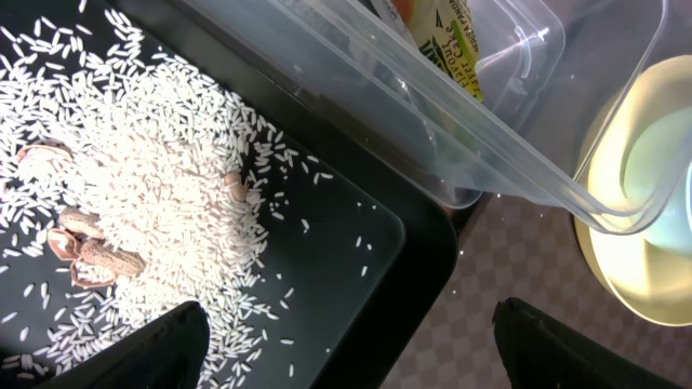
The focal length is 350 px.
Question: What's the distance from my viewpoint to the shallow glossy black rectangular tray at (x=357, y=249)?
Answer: Close to 20.2 cm.

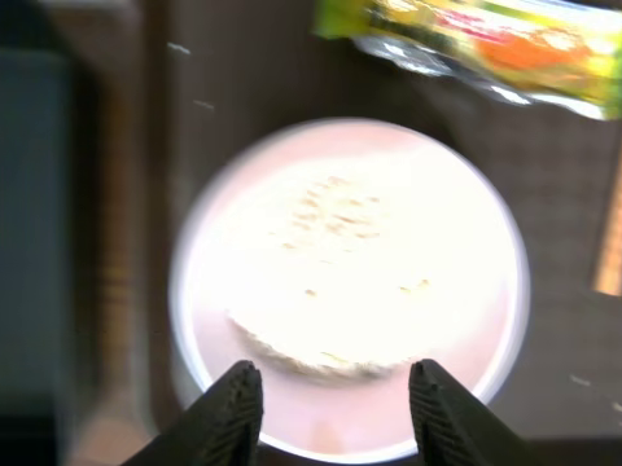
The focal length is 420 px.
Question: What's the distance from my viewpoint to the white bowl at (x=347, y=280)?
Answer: Close to 19.1 cm.

